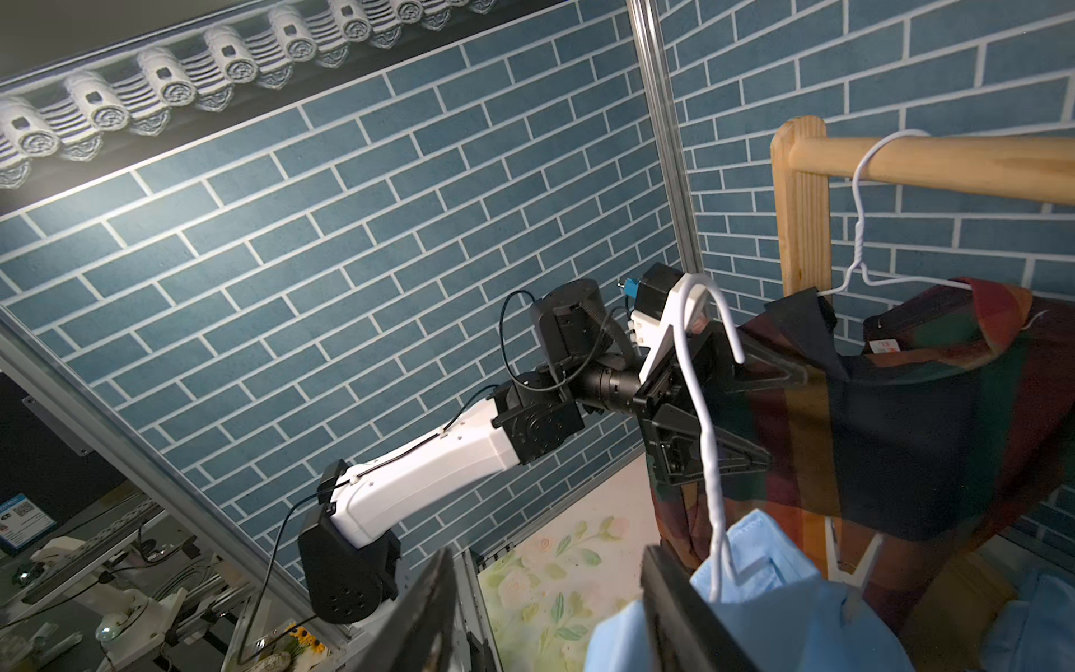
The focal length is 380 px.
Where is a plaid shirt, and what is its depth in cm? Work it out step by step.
Pixel: (920, 442)
Endpoints: (889, 311), (909, 611)
Span in pixels = √((909 - 889)² + (611 - 311)²) = 301 px
Physical span ≈ 27.1 cm
Depth = focal length · physical span / span in pixels = 380 · 27.1 / 301 = 34.2 cm
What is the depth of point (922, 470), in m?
0.34
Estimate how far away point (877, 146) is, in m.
0.27
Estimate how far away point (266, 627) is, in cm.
86.5
